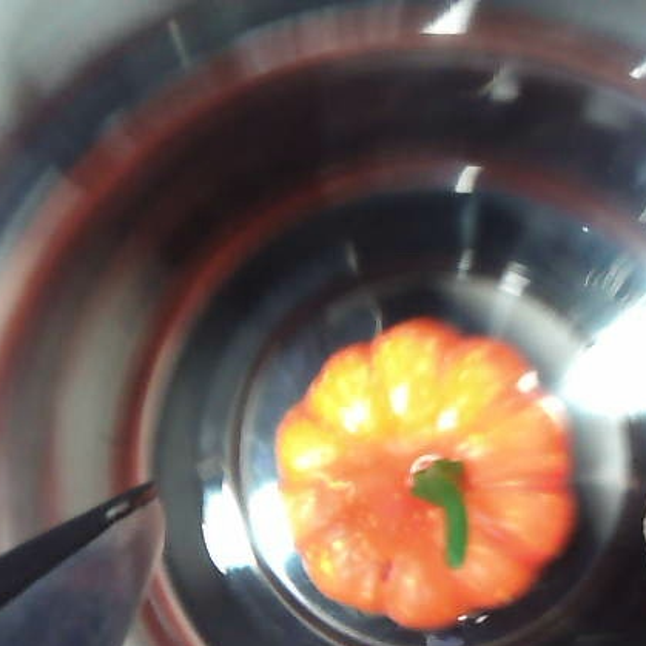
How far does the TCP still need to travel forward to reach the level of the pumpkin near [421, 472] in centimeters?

About 2.5 centimeters

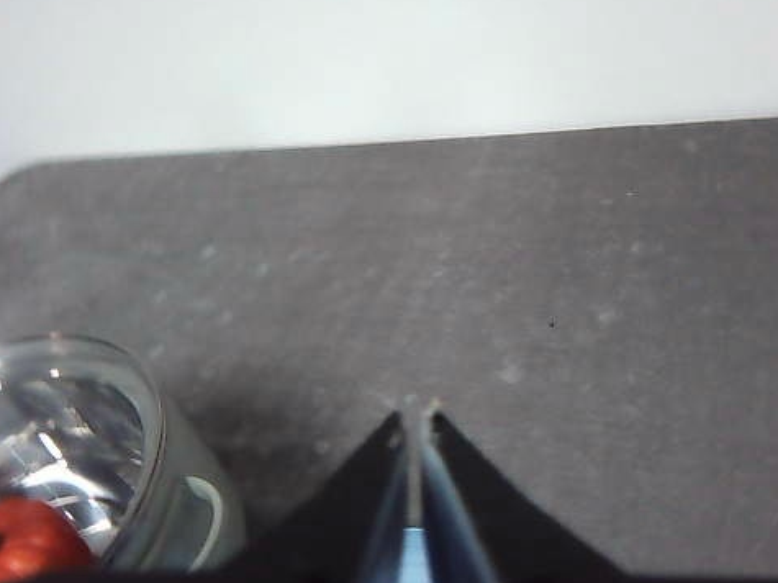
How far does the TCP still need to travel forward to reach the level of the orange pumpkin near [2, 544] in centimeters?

About 19.6 centimeters

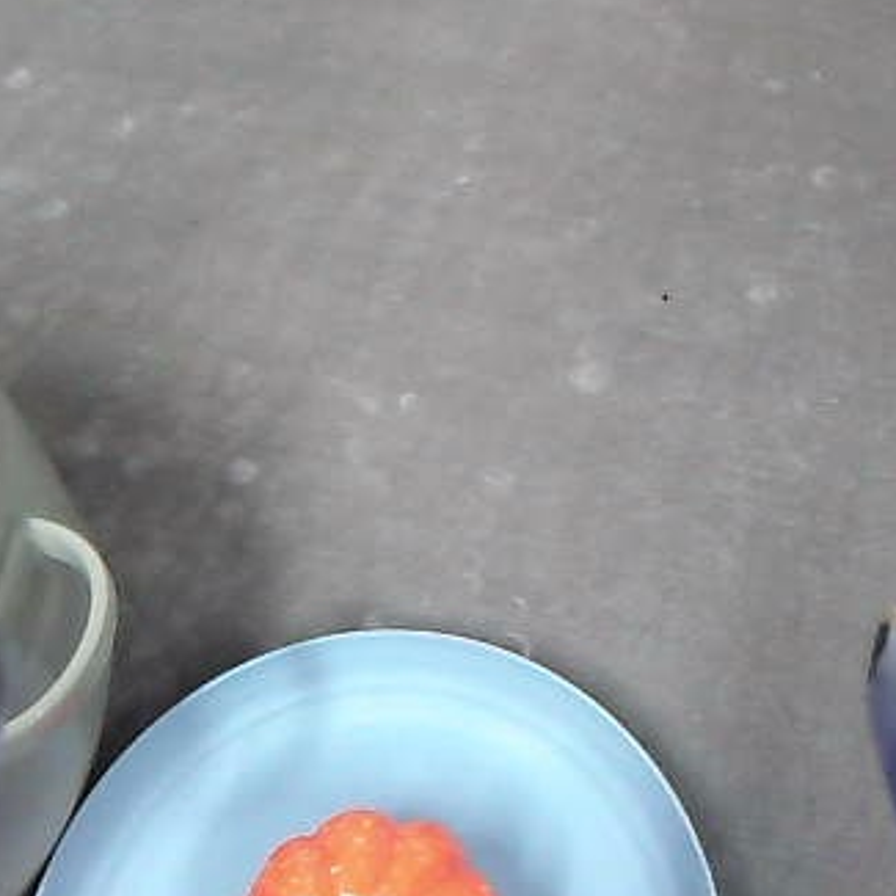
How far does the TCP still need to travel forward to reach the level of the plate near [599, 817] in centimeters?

About 20.1 centimeters

